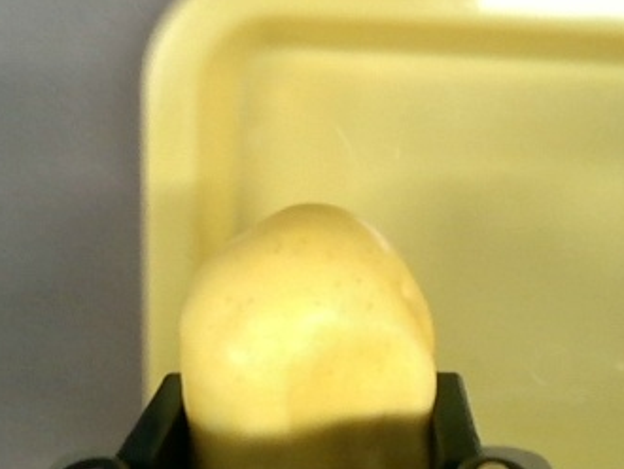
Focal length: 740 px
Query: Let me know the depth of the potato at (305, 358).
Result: I'd say 131 millimeters.
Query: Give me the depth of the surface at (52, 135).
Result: Close to 227 millimeters.
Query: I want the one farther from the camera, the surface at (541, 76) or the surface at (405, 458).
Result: The surface at (541, 76) sits farther back.
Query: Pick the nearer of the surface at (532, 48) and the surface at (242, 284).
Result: Should be the surface at (242, 284).
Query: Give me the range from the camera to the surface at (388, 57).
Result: 223 millimeters or so.
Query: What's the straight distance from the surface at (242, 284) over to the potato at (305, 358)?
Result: Roughly 17 millimeters in a straight line.
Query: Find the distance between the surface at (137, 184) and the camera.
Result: 234 millimeters.
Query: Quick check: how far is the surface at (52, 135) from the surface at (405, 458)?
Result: approx 150 millimeters
